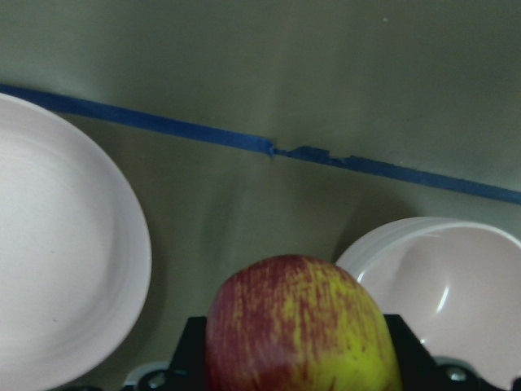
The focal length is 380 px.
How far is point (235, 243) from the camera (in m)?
0.268
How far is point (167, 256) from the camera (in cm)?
26.3
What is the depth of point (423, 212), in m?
0.285
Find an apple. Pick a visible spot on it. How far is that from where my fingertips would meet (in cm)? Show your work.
Where the fingertips would meet: at (291, 332), depth ≈ 16.0 cm
Apple: at (294, 325), depth ≈ 11.5 cm
Ahead = object depth − fingertip depth = 11.5 − 16.0 = -4.5 cm
Right of the fingertips ≈ -0.3 cm
Down from the fingertips ≈ -1.9 cm
Total distance = √(ahead² + right² + down²) = √((-4.5)² + (-0.3)² + (-1.9)²) = 4.9 cm
